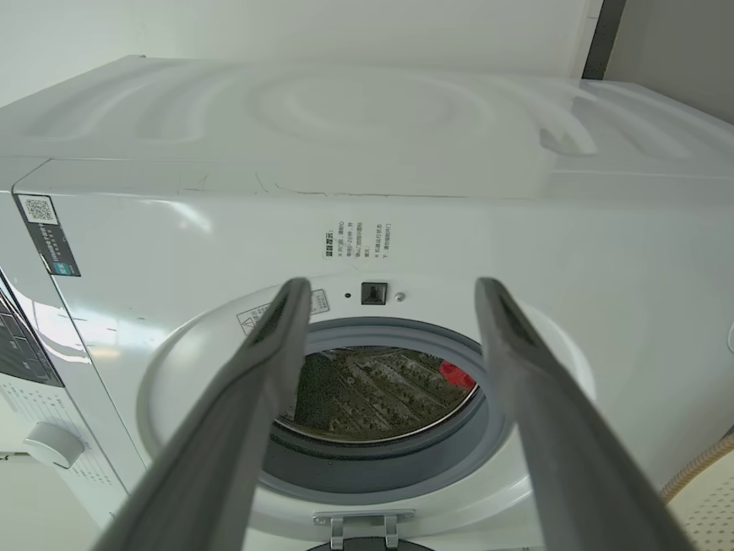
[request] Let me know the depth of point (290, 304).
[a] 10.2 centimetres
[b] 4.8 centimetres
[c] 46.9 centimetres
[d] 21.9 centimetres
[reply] a
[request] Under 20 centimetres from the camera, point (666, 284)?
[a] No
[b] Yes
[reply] a
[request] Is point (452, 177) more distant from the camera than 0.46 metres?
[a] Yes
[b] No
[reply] b
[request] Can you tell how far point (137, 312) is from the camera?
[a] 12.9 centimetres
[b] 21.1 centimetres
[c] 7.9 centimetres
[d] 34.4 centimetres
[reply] d
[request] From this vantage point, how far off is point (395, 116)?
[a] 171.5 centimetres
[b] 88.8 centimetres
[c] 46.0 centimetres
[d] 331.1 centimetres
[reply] c
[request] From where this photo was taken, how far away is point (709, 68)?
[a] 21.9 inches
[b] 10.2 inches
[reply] a
